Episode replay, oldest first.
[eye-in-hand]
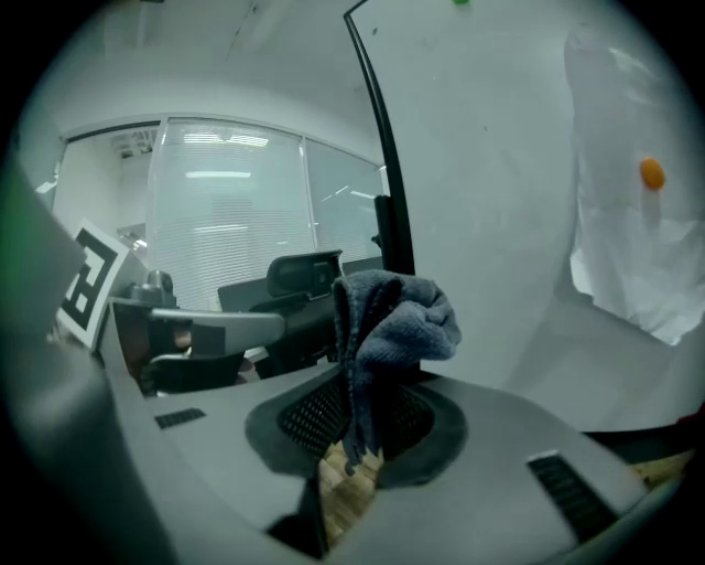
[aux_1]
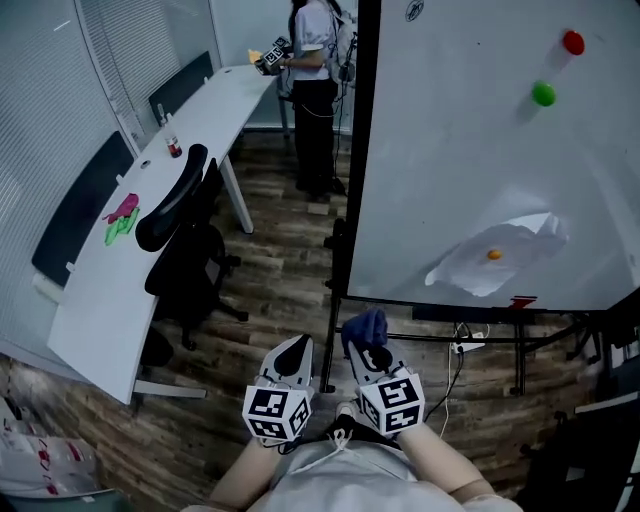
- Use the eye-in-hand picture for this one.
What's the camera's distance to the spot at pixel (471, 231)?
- 5.9 inches
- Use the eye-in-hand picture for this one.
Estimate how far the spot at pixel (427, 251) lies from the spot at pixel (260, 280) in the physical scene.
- 50.3 inches
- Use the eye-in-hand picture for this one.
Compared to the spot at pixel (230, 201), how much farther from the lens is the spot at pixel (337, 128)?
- 24.7 inches
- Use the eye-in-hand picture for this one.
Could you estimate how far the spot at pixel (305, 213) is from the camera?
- 57.0 inches
